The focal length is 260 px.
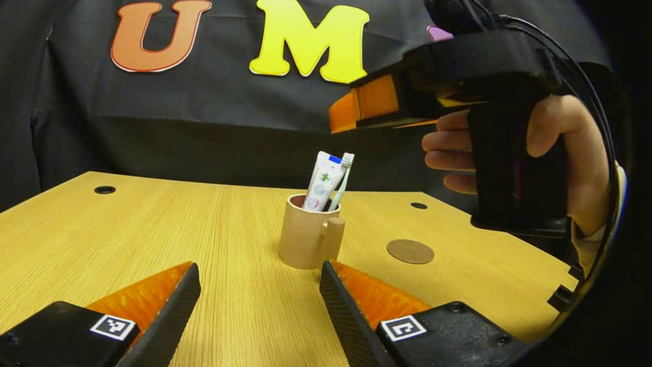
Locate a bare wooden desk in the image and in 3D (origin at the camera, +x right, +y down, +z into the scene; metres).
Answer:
[205,246], at (-0.166, 0.106, 0.318)

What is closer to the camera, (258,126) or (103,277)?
(103,277)

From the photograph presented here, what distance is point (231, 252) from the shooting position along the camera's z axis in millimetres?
322

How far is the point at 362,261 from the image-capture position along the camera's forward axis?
36.4 centimetres

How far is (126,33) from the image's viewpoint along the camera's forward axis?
0.409m

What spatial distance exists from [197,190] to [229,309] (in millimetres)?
412

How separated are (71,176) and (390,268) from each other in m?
0.858

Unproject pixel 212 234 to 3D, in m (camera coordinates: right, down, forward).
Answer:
(-0.173, 0.095, 0.356)

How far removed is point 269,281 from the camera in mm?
277

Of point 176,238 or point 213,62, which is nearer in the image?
point 176,238

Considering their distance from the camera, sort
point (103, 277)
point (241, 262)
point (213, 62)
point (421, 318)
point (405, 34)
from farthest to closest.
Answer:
1. point (405, 34)
2. point (213, 62)
3. point (241, 262)
4. point (103, 277)
5. point (421, 318)

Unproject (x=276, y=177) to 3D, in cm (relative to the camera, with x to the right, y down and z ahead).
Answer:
(-13.5, -1.8, 67.4)

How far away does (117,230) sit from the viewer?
280mm

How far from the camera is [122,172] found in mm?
525

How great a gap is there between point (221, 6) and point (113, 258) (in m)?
0.755

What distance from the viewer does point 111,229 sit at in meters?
0.274

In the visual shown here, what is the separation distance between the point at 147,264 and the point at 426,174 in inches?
32.94

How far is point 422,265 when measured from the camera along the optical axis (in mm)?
370
